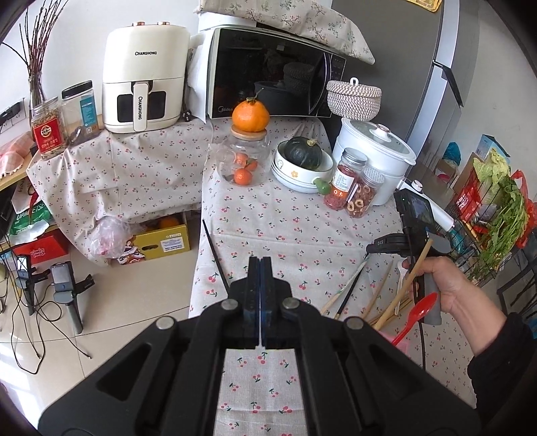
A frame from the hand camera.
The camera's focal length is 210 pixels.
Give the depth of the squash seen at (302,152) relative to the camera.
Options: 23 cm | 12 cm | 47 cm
47 cm
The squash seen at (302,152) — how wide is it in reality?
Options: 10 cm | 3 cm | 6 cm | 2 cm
10 cm
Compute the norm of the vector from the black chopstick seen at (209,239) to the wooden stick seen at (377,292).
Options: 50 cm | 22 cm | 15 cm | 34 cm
34 cm
